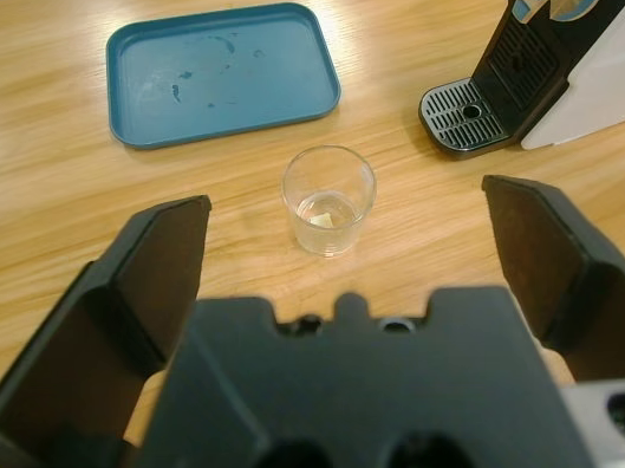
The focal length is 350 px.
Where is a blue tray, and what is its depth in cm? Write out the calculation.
Location: (223, 72)
Endpoints: (108, 90), (329, 57)
Size in pixels = √((329 - 108)² + (90 - 57)²) = 223 px
Actual size ≈ 24.3 cm
Depth = focal length · actual size / size in pixels = 350 · 24.3 / 223 = 38.1 cm
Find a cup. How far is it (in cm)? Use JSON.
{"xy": [329, 181], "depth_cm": 35.5}
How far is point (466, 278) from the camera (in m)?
0.329
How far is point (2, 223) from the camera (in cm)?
31.8
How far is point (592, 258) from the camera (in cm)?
7.2
